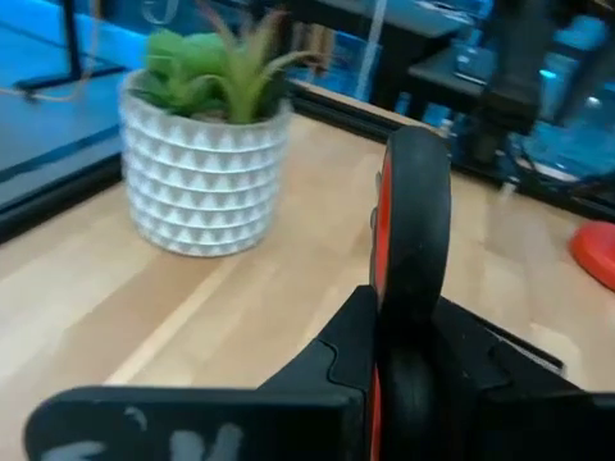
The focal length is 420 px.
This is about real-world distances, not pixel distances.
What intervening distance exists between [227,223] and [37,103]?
249.1 centimetres

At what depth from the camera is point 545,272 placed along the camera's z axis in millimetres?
461

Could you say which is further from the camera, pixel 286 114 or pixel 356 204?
pixel 356 204

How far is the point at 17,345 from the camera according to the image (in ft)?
0.90

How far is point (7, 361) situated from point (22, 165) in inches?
75.21

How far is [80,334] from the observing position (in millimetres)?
287

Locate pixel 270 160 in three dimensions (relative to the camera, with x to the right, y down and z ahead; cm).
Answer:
(-2.9, -5.7, 34.5)

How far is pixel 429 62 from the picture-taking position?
0.95m

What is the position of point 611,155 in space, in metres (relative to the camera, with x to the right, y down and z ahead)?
(2.213, -0.547, 2.826)

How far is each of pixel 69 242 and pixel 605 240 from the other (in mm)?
593

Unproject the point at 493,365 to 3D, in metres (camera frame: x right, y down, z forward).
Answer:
(0.029, 0.021, 0.062)

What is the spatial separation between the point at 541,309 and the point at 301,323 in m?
0.25

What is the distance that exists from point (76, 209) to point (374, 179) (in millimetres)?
350

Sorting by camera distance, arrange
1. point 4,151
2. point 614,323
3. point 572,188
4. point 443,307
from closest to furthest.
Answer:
point 443,307 → point 614,323 → point 572,188 → point 4,151

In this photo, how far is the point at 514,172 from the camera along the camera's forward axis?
633 millimetres

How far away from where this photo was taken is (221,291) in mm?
344

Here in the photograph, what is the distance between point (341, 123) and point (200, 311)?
0.46 metres

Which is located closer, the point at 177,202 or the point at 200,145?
the point at 200,145

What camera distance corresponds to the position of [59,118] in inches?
88.00

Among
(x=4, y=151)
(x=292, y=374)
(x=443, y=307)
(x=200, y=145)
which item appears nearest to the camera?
(x=292, y=374)

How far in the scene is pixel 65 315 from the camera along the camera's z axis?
29.7 centimetres

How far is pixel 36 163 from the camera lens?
1.88m

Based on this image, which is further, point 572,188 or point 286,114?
point 572,188
